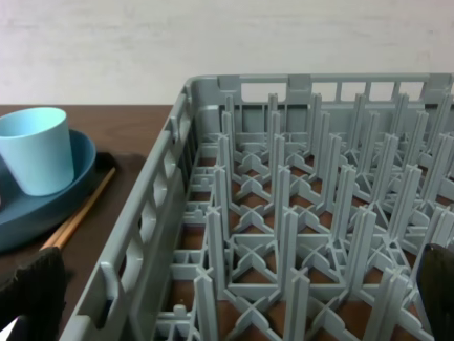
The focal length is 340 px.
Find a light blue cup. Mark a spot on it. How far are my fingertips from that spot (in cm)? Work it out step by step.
Where the fingertips would meet: pixel (244, 275), depth ≈ 9.5 cm
Light blue cup: pixel (28, 145), depth ≈ 33.5 cm
Forward = object depth - fingertip depth = 33.5 - 9.5 = 24.0 cm
Right of the fingertips ≈ -21.5 cm
Down from the fingertips ≈ -4.0 cm
Straight-line distance = √(forward² + right² + down²) = √(24.0² + (-21.5)² + (-4.0)²) = 32.5 cm
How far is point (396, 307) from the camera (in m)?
0.234
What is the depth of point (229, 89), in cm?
44.6
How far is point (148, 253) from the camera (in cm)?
24.1
